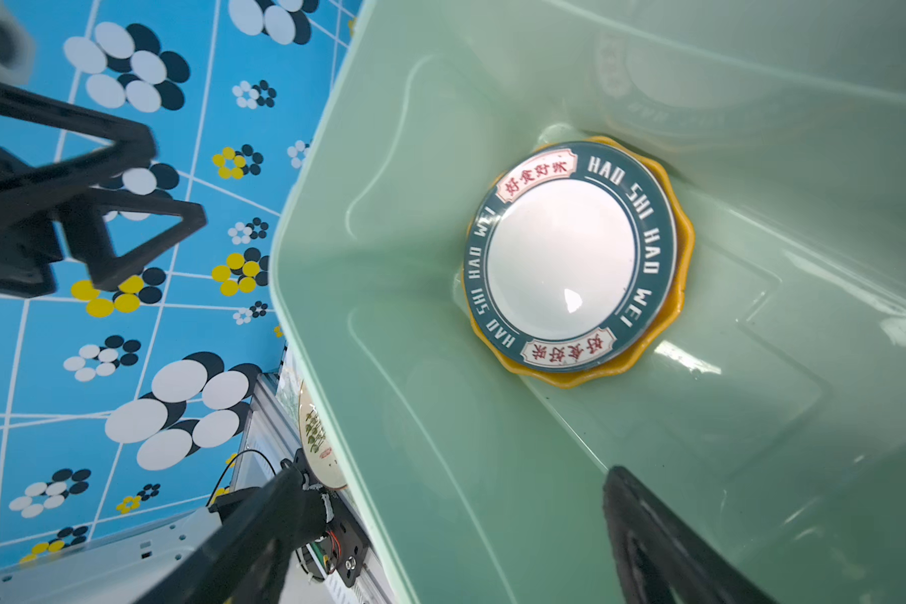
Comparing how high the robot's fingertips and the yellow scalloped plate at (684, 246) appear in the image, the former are lower.
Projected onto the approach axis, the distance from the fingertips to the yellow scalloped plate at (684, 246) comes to 15.3 cm.
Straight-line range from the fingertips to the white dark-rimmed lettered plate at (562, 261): 21.0 cm.
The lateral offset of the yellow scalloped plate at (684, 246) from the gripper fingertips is 15.9 cm to the right.
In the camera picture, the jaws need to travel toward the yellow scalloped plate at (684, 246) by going up.
